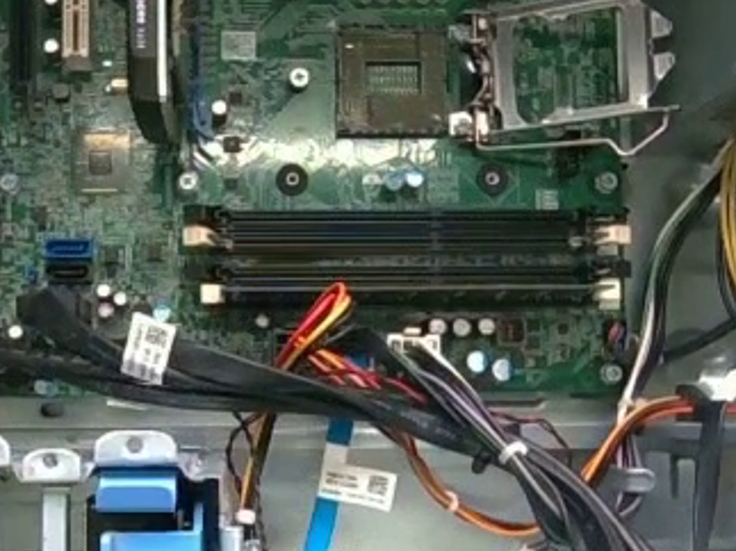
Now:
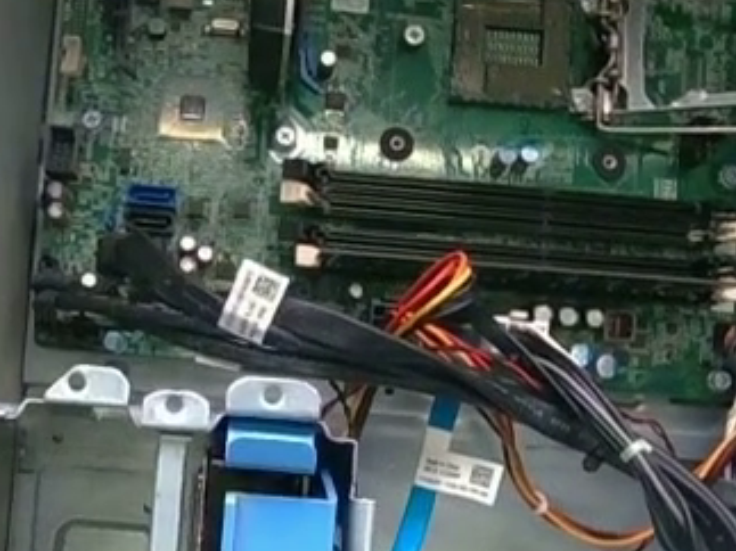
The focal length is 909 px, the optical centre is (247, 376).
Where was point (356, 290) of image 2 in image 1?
[263, 320]
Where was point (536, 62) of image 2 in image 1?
[416, 92]
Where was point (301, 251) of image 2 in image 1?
[206, 290]
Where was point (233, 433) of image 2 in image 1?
[104, 481]
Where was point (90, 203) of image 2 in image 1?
[13, 260]
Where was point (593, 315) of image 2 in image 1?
[485, 324]
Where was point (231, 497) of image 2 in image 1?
[106, 537]
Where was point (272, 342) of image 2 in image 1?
[170, 383]
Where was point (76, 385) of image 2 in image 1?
out of view
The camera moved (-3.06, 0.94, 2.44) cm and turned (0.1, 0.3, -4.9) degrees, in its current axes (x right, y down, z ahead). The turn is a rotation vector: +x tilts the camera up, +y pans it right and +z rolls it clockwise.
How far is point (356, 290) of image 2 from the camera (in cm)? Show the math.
Match in image 1: (263, 320)
Lens distortion: small
With the camera's turn undone = (263, 320) rotated by (-0.1, -0.3, 4.9) degrees = (263, 323)
Parallax in x = 263 − 356 = -93 px
Pixels from centre = 263 − 247 = 16 px
Depth = (focal length × move right − pixels from centre × move ahead) / parallax = (909 × (-3.06) − 16 × 2.44) / (-93) = (-2781.54 − 39.04) / (-93) = -2820.58 / (-93) = 30.3 cm
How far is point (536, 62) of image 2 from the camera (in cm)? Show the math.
Match in image 1: (416, 92)
Lens distortion: small
With the camera's turn undone = (416, 92) rotated by (-0.1, -0.3, 4.9) degrees = (435, 109)
Parallax in x = 435 − 536 = -101 px
Pixels from centre = 435 − 247 = 188 px
Depth = (focal length × move right − pixels from centre × move ahead) / parallax = (909 × (-3.06) − 188 × 2.44) / (-101) = (-2781.54 − 458.72) / (-101) = -3240.26 / (-101) = 32.1 cm
